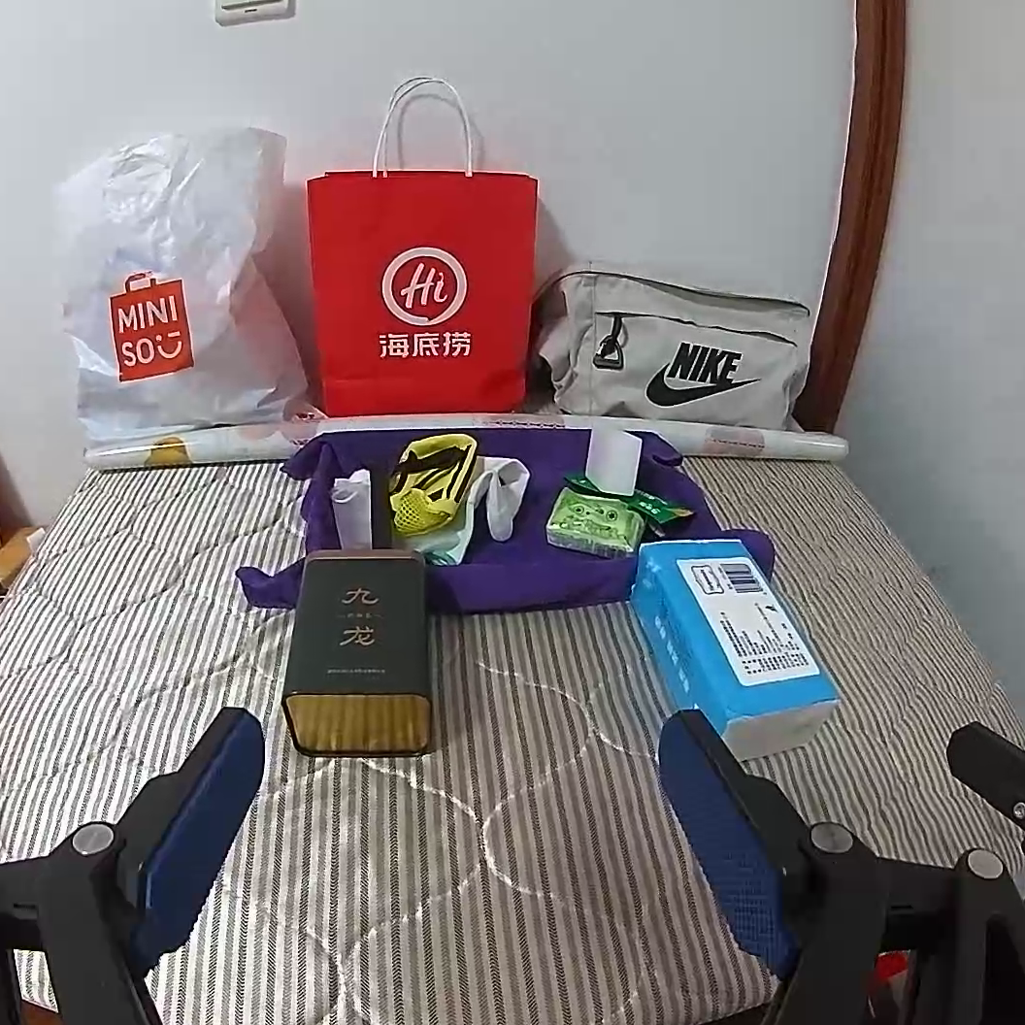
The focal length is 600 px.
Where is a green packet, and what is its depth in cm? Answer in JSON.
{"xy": [593, 525], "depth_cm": 47.2}
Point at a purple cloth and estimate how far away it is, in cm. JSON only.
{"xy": [522, 573], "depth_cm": 41.7}
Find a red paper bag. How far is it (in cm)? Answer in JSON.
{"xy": [420, 262], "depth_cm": 54.0}
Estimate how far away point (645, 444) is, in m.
0.569
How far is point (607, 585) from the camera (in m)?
0.432
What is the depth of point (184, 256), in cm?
46.2
